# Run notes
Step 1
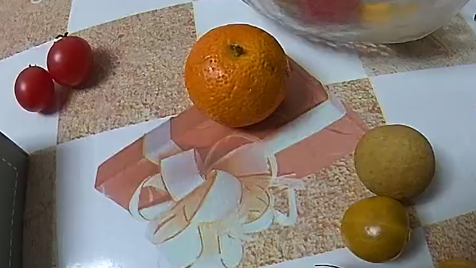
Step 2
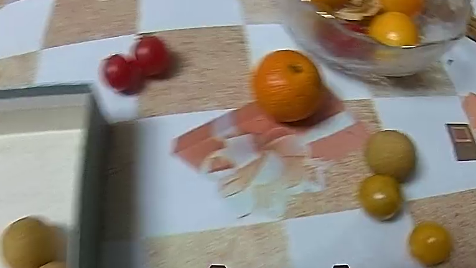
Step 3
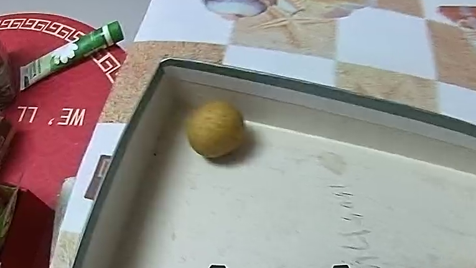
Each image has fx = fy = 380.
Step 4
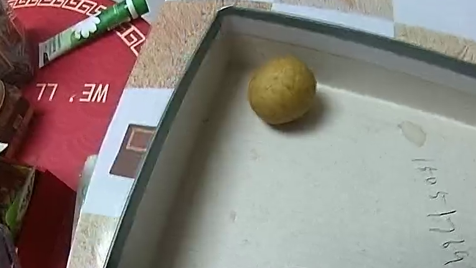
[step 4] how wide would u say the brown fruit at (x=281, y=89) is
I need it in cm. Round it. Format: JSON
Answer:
{"answer_cm": 3}
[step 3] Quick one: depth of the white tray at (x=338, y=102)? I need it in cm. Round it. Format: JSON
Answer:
{"answer_cm": 17}
